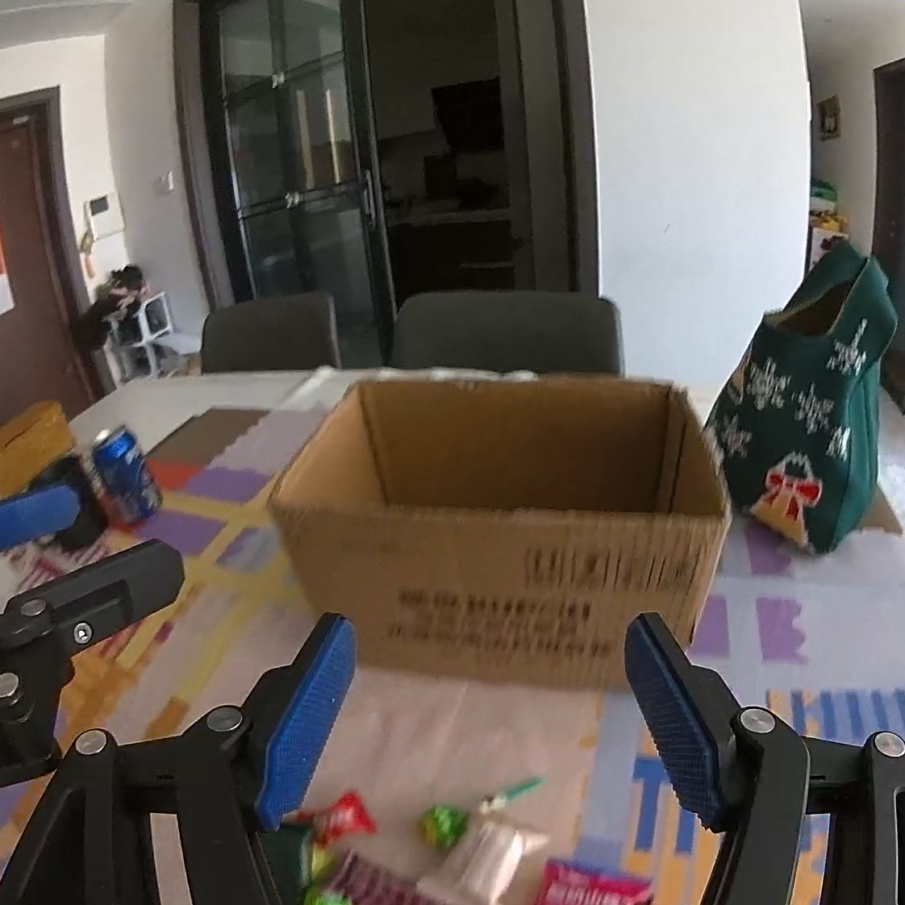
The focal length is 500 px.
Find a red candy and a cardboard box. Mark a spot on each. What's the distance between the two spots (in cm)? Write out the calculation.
Red candy: at (346, 816), depth ≈ 22.1 cm
Cardboard box: at (485, 528), depth ≈ 22.1 cm
Offset across the image ≈ 18.0 cm
Depth offset = 22.1 - 22.1 = 0.0 cm
Distance = √(offset across the image² + depth offset²) = √(18.0² + 0.0²) = 18.0 cm
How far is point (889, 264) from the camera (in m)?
2.210
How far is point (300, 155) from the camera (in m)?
1.405
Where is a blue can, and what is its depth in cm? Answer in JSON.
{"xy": [118, 456], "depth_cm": 43.6}
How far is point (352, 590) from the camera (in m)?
0.267
